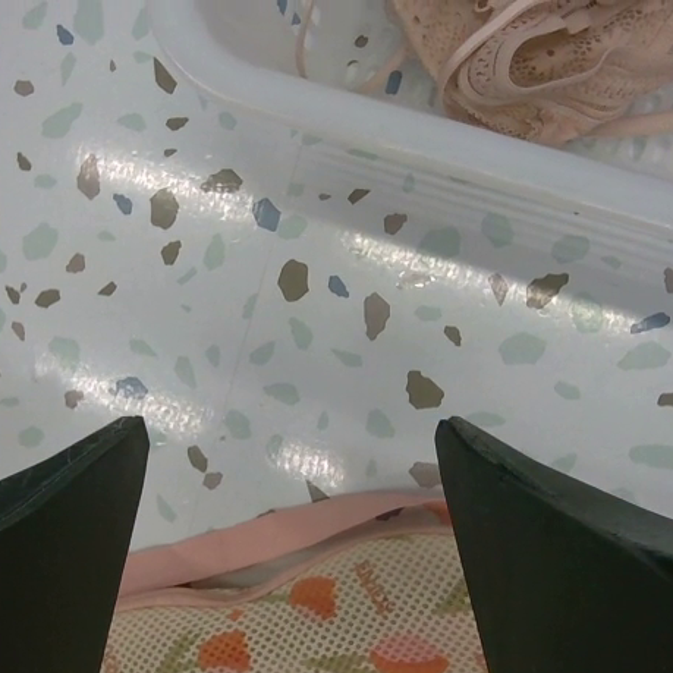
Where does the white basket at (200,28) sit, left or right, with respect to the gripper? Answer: left
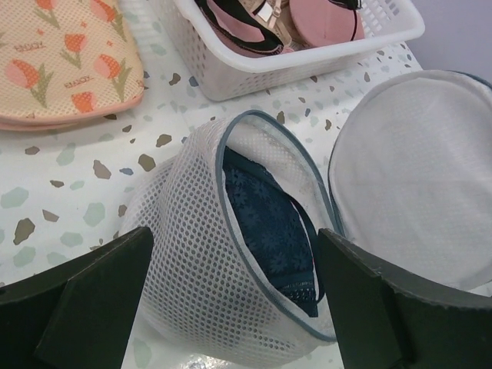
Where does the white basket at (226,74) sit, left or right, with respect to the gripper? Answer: left
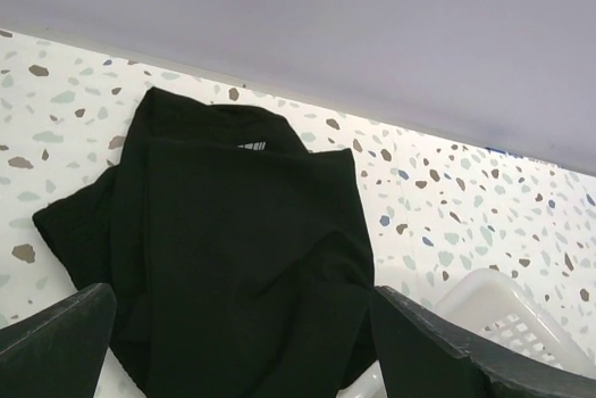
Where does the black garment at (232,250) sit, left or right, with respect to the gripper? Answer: left
